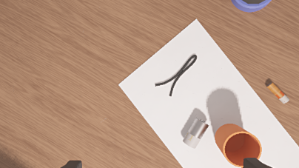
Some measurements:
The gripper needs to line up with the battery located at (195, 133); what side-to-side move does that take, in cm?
right: 9.8 centimetres
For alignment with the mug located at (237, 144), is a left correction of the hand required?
nope
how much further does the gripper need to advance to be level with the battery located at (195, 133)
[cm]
around 31.3 centimetres
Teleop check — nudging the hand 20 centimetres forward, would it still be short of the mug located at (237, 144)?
yep
